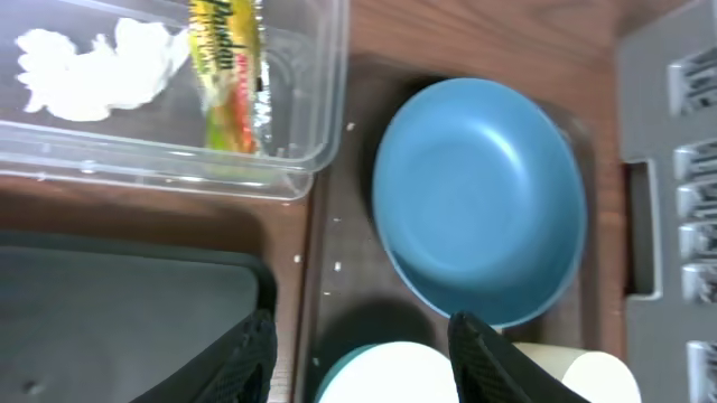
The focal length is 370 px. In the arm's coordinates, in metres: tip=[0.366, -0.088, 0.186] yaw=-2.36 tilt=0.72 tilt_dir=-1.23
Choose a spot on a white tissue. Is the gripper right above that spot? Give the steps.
White tissue: pixel (83, 84)
Spot straight below the gripper: (272, 291)
Error right in the picture: about -0.124 m
Error up in the picture: about 0.126 m
Picture right, in the arm's axes = (cos(yaw), sin(yaw)) = (cos(-2.36), sin(-2.36)) = (-0.710, -0.704)
Picture up, in the arm's axes = (-sin(yaw), cos(yaw)) = (0.704, -0.710)
Move = error right * picture right + error up * picture up = -0.124 * (-0.710, -0.704) + 0.126 * (0.704, -0.710) = (0.177, -0.002) m
New position = tip + move = (0.366, -0.088) + (0.177, -0.002) = (0.543, -0.090) m
Length of the move = sqrt(0.177^2 + (-0.002)^2) = 0.177 m
Lined up (within 0.02 m)? 0.177 >= 0.02, so no
